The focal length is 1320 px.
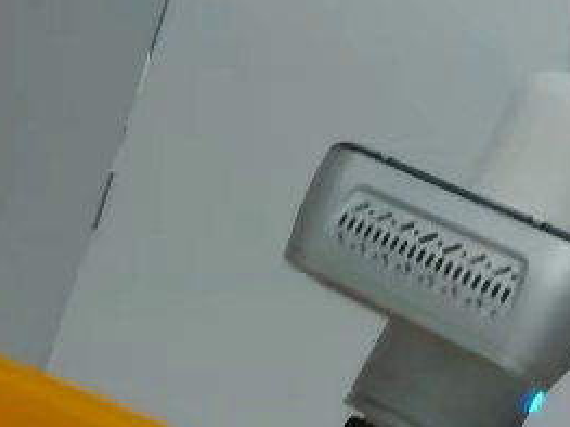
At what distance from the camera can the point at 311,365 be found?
930 mm

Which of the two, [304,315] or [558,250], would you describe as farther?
[304,315]

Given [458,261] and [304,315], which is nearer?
[458,261]

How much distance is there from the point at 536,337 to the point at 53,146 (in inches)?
19.38

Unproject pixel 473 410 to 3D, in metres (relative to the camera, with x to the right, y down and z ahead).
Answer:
(0.063, 0.067, 0.456)

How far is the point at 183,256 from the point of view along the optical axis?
0.956 metres

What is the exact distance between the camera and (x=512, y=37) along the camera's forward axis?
35.56 inches

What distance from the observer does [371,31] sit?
0.925m

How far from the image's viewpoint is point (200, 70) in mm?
954

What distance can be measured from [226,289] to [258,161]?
9.5 cm

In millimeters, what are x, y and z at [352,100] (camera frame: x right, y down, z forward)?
(46, -78, 927)

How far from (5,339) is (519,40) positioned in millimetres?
401

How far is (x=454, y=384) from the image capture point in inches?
17.97

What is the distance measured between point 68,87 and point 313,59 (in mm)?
180

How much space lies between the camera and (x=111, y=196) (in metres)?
0.971

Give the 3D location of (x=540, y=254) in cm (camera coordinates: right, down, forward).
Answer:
(8.3, 1.4, 44.4)

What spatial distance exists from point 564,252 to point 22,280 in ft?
1.719

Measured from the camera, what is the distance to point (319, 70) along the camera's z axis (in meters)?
0.933

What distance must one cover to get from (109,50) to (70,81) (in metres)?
0.050

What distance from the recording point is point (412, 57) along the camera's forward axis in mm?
918
